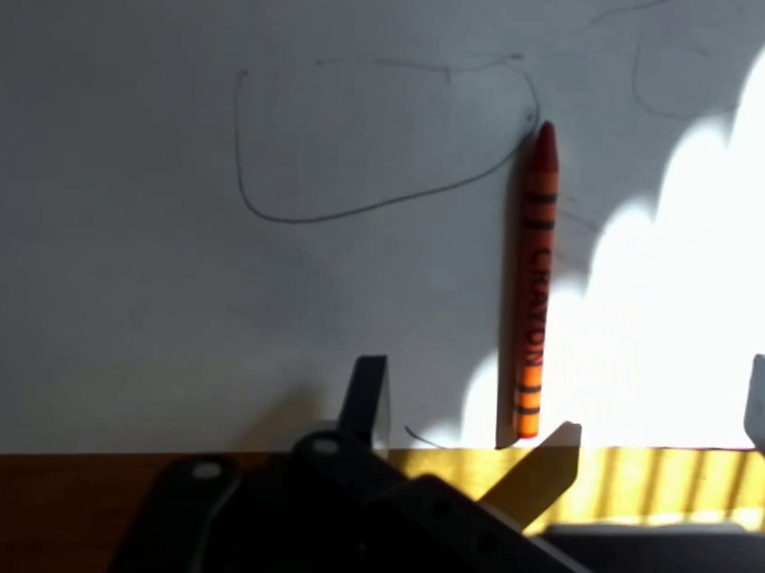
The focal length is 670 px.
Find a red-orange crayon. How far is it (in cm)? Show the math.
Location: (536, 291)
Endpoints: (521, 438), (545, 122)
Span in the image = sqrt((545 - 521)^2 + (438 - 122)^2) = 317 px
Actual span ≈ 8.5 cm
Depth = focal length * actual span / span in the image = 670 * 8.5 / 317 = 18.0 cm
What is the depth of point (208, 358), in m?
0.161
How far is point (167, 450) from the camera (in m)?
0.167
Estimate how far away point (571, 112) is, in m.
0.160
